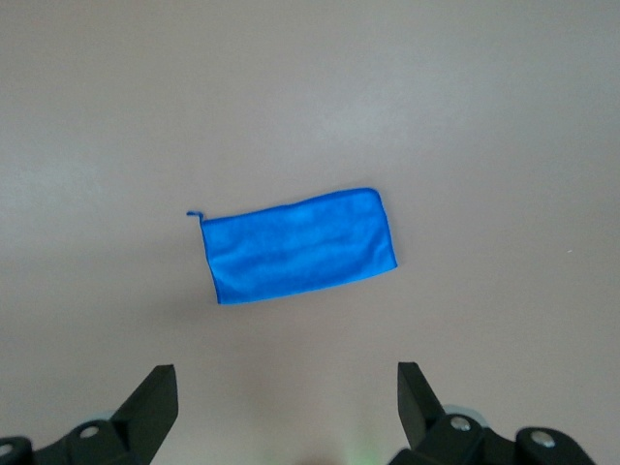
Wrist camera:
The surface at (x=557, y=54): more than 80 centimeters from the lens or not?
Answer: No.
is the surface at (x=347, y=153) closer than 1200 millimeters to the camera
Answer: Yes.
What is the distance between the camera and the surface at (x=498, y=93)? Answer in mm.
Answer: Roughly 569 millimeters.
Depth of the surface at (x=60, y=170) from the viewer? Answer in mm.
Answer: 602 millimeters, roughly.
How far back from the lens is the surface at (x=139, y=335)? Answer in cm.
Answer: 65.3 centimeters, roughly.
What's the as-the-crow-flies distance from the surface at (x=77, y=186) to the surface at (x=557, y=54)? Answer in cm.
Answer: approx 77.5 centimeters
